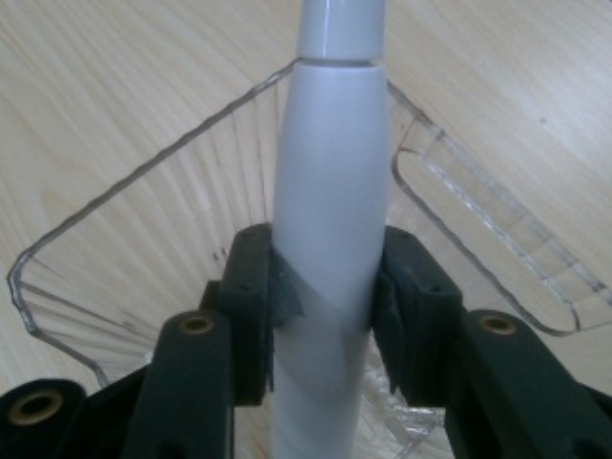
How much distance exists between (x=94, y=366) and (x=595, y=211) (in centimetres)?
25.6

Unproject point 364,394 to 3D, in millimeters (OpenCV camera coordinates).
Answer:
(25, 71, 179)

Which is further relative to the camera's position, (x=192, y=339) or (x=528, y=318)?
(x=528, y=318)

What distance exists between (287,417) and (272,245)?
0.04 m

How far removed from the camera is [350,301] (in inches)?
3.49

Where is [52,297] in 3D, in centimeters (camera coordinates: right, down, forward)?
(-11.5, 3.1, 18.2)

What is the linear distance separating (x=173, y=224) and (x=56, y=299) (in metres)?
0.06

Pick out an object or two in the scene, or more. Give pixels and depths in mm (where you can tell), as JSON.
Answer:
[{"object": "clear cup", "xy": [115, 251]}, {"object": "white handle", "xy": [327, 213], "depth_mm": 82}]

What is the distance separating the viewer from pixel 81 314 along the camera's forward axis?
0.592 ft

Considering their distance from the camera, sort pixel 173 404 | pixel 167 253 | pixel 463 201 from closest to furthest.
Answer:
pixel 173 404 → pixel 167 253 → pixel 463 201

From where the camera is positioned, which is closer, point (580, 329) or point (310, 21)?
point (310, 21)

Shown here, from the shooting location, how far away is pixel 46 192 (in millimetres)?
200

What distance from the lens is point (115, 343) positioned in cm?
17.8

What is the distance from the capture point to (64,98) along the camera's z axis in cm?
22.2

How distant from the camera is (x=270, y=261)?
8.9 centimetres

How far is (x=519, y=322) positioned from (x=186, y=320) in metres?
0.06

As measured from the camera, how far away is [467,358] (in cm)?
6.8

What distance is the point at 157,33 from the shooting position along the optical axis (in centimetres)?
24.4
